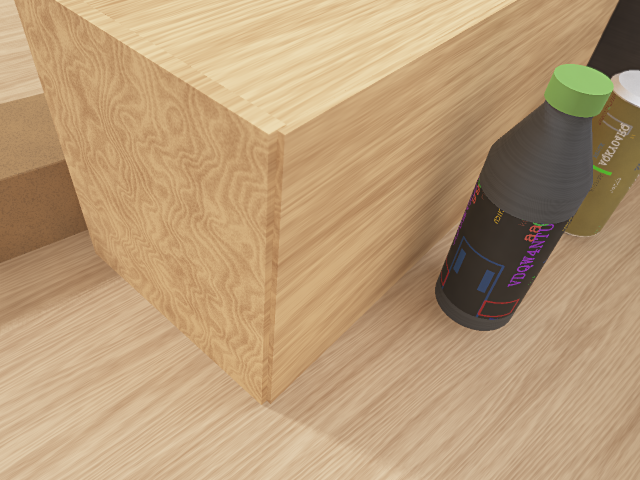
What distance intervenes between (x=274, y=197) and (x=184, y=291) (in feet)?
0.444

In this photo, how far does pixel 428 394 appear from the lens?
1.149 feet

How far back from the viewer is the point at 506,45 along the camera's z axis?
0.314 metres

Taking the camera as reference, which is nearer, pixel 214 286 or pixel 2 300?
pixel 214 286

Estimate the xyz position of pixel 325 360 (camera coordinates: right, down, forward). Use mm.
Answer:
(4, 81, 360)

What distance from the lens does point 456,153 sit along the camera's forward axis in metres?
0.353

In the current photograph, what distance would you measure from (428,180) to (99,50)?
0.200 meters

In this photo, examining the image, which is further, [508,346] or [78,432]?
[508,346]

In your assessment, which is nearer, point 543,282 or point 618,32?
point 543,282

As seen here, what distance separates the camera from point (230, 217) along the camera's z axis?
23.4cm

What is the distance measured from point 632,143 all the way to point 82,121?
1.215 feet

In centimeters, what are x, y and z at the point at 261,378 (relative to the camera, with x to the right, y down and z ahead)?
(-3.4, 8.0, 31.0)

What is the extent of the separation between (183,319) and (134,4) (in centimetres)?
19.1

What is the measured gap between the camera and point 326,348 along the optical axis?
1.195 ft

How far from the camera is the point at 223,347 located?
1.069ft

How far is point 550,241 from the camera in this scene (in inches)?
12.70

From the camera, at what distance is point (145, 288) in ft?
1.208
